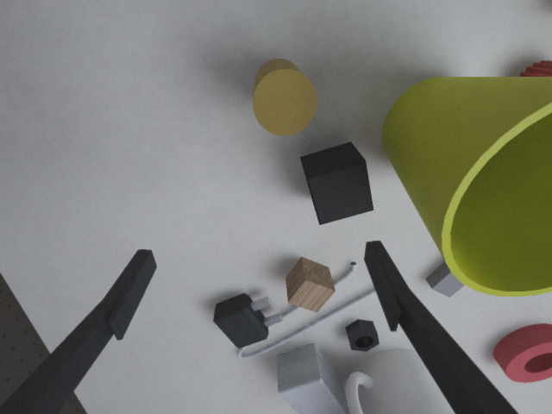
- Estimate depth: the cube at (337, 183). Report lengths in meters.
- 0.167 m
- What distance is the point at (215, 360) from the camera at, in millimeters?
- 297 mm
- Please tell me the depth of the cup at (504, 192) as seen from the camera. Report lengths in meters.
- 0.159 m
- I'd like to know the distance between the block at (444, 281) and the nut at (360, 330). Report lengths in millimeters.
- 81 mm
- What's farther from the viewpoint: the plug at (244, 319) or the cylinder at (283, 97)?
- the plug
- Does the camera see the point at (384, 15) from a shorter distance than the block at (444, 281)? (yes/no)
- yes
